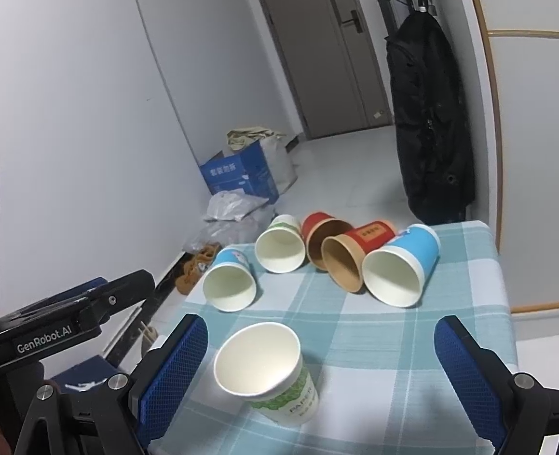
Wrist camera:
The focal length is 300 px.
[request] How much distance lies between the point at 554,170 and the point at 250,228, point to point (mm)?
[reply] 1174 mm
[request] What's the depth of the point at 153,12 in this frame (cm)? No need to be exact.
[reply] 122 cm
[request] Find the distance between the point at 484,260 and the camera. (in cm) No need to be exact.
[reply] 28 cm
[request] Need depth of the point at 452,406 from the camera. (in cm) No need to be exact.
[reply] 17 cm
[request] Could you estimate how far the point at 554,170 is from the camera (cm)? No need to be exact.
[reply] 30 cm
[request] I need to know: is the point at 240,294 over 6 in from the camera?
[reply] Yes
